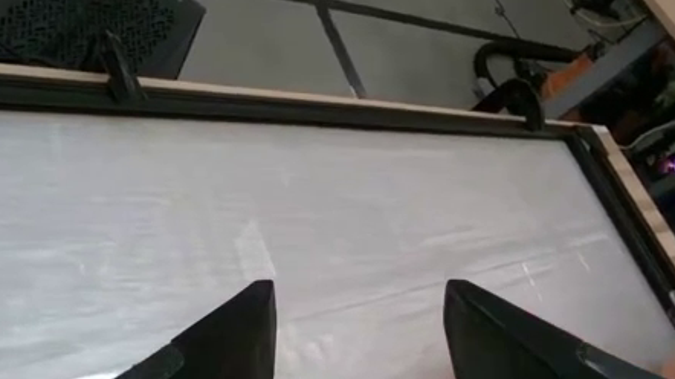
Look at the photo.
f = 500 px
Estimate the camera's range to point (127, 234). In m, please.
The camera is 0.37 m from point (127, 234).
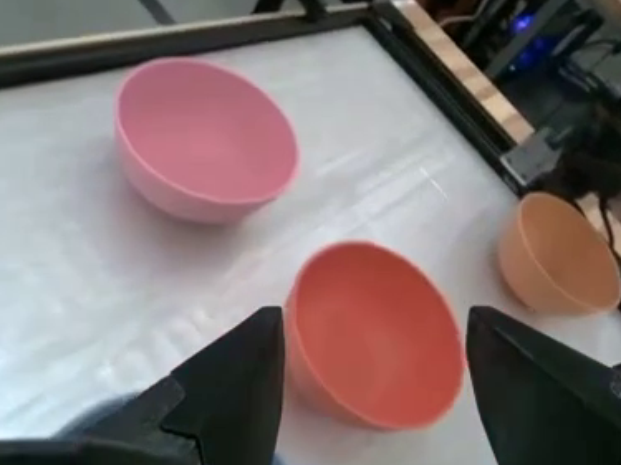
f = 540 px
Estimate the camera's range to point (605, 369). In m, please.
The camera is 0.07 m from point (605, 369).
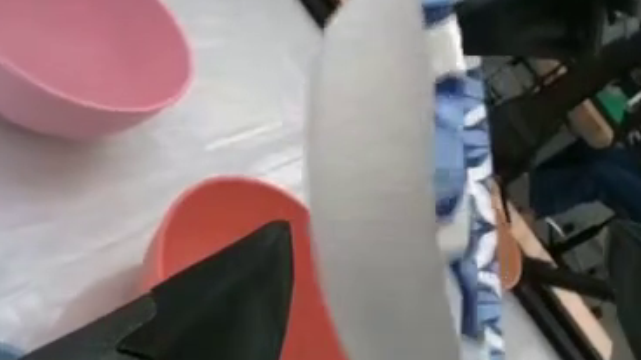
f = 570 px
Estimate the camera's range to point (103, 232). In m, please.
The camera is 0.42 m from point (103, 232).
